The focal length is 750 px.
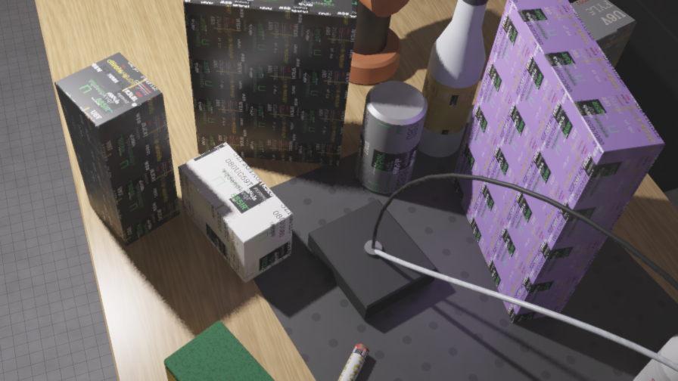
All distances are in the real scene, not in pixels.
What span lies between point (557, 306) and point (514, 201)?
0.13 metres

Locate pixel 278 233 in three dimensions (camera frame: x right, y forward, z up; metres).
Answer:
(-0.061, 0.752, -0.043)

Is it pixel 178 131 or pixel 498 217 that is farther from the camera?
pixel 178 131

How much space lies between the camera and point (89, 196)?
80.6cm

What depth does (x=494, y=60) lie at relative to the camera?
0.73m

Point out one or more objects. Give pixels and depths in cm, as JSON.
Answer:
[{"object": "can", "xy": [390, 135], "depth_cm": 78.7}, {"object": "box", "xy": [236, 211], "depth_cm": 74.2}]

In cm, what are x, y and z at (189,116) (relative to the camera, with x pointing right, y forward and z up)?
(-18.4, 92.1, 9.2)

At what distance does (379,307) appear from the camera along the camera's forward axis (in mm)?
758

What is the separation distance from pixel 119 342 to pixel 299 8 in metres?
0.37

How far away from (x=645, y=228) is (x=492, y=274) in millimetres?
205

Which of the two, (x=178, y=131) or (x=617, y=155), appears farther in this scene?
(x=178, y=131)

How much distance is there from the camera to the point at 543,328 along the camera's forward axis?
772mm

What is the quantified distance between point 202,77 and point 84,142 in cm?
14.5

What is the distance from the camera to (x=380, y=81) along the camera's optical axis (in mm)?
979

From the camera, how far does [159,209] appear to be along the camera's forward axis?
794 millimetres

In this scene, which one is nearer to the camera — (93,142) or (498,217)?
(93,142)

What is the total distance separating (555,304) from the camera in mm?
763

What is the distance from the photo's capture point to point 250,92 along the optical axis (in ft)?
2.63
